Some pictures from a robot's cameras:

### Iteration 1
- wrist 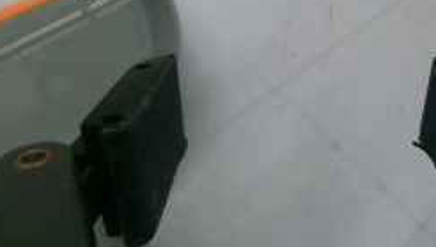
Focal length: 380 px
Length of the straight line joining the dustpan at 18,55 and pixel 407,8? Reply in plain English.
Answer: About 8.5 inches apart.
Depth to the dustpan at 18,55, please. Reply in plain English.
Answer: It's 8.7 inches away.

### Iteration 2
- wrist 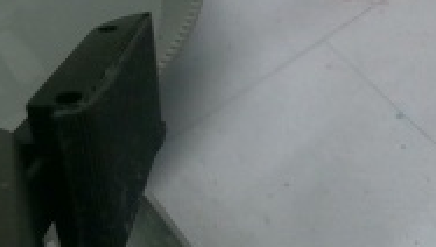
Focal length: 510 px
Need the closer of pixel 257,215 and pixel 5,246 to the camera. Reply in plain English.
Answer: Pixel 5,246 is closer.
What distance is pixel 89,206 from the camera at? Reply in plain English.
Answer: The camera is 3.4 inches from pixel 89,206.
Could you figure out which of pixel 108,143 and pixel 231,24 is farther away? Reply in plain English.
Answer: pixel 231,24
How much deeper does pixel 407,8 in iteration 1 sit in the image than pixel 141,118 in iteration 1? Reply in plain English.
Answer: By about 4.9 inches.
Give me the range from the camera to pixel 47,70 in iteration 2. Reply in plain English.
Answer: 7.7 inches or so.

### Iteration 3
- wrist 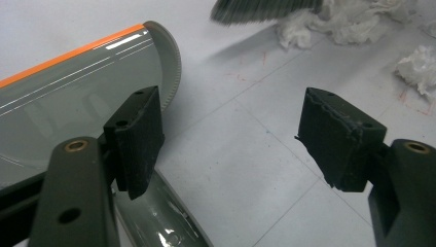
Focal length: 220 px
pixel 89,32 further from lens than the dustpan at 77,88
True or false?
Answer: True.

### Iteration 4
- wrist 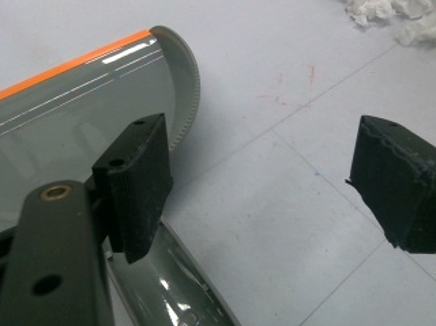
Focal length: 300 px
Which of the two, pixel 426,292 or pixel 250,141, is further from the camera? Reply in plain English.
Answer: Pixel 250,141 is more distant.
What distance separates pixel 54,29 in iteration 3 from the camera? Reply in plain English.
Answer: Around 9.5 inches.
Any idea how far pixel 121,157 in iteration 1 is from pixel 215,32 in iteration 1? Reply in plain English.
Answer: About 5.8 inches.
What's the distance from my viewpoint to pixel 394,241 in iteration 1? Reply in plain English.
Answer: 5.7 inches.
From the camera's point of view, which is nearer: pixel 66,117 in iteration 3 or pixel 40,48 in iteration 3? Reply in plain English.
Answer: Pixel 66,117 in iteration 3, I think.
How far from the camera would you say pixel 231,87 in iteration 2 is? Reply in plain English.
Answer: Maybe 7.2 inches.
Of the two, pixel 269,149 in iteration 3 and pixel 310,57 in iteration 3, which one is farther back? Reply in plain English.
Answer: That would be pixel 310,57 in iteration 3.
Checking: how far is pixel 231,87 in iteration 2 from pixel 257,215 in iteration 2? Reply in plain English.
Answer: That's roughly 1.9 inches.
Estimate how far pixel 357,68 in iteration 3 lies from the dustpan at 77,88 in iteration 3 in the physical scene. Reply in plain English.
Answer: About 10.3 inches apart.
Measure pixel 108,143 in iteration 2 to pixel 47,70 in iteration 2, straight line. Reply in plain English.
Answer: Best guess: 4.7 inches.
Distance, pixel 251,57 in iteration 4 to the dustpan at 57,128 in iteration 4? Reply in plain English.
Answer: 5.7 inches
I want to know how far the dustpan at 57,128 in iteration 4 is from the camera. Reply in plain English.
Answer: About 7.9 inches from the camera.
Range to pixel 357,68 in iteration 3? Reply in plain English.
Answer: About 8.5 inches.
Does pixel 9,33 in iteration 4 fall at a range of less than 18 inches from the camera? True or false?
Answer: True.
